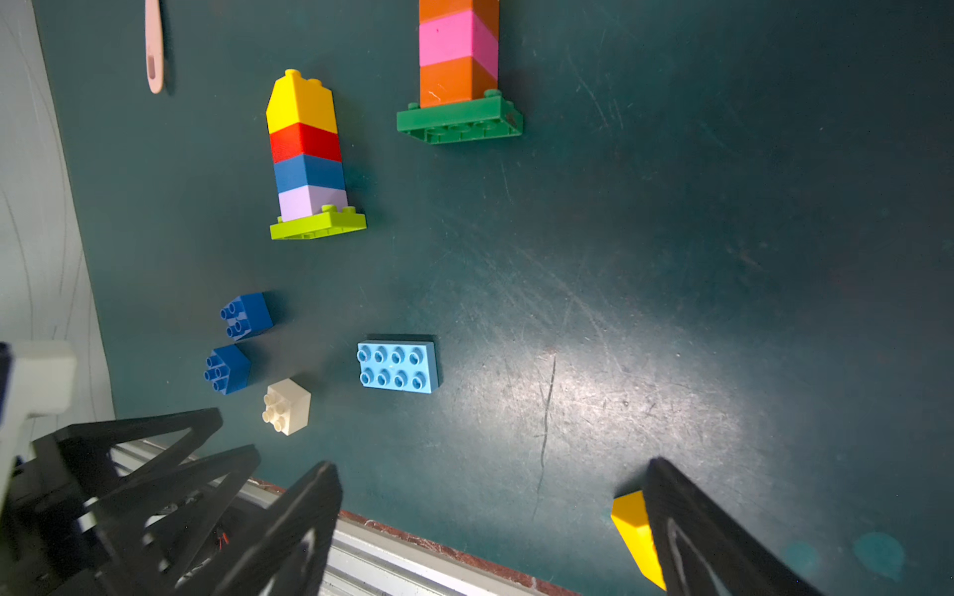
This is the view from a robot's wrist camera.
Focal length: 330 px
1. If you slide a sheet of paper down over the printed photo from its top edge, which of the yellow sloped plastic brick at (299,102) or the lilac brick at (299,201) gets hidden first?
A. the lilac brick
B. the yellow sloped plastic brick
B
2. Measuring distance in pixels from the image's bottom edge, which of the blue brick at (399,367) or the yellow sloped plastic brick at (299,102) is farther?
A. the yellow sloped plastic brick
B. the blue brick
A
